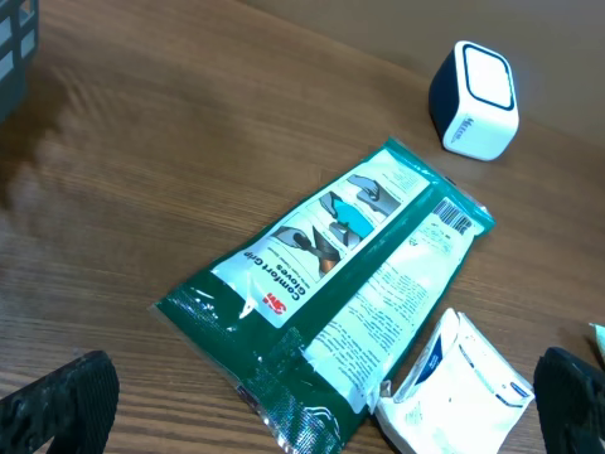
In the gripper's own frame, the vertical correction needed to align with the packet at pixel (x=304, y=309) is 3.8 in down.
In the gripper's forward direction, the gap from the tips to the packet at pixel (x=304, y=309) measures 5.9 in.
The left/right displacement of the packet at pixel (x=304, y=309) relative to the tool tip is 0.6 in to the left.
